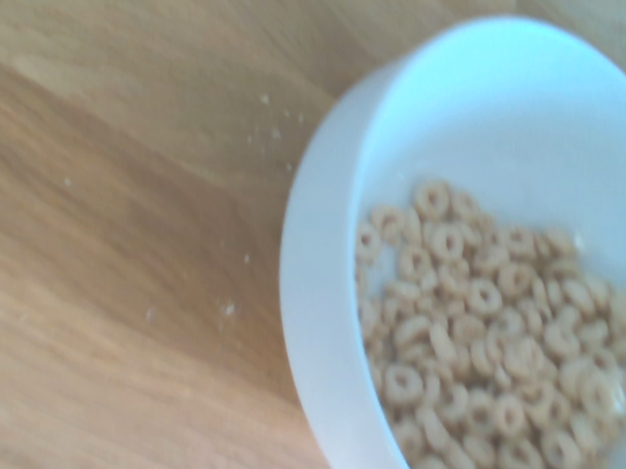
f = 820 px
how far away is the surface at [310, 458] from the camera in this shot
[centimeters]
24.2 centimeters

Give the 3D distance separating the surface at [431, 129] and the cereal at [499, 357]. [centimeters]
7.1 centimeters

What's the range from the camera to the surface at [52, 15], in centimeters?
22.0 centimeters

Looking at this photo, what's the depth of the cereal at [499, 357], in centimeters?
24.8 centimeters

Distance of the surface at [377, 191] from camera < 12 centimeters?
No

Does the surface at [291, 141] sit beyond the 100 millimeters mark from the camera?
Yes

